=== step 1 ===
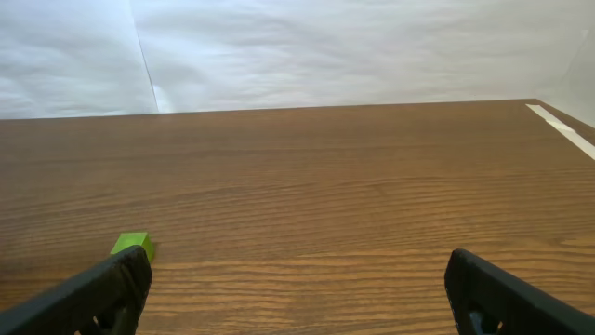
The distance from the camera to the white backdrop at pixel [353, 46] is 23 inches.
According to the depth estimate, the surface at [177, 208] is 15 inches from the camera.
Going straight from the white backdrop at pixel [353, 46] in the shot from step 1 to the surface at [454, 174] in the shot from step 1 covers 12 inches.
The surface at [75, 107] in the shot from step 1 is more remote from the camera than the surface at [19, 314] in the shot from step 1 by 22 inches.
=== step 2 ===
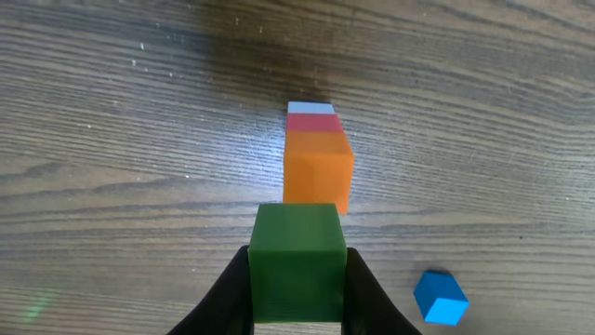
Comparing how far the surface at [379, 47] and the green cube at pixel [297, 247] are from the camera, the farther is the surface at [379, 47].
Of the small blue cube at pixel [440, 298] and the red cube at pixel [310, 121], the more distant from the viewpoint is the small blue cube.
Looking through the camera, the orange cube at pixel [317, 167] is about 4 inches away.
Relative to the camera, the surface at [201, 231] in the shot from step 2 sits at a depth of 9 inches.
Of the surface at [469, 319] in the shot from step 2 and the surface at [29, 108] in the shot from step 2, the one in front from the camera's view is the surface at [29, 108] in the shot from step 2.
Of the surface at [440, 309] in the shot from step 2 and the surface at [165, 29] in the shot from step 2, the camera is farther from the surface at [440, 309] in the shot from step 2.
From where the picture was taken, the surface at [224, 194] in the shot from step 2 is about 8 inches away.
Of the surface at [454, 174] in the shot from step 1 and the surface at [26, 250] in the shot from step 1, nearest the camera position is the surface at [26, 250] in the shot from step 1.
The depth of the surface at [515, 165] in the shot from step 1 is 17 inches.
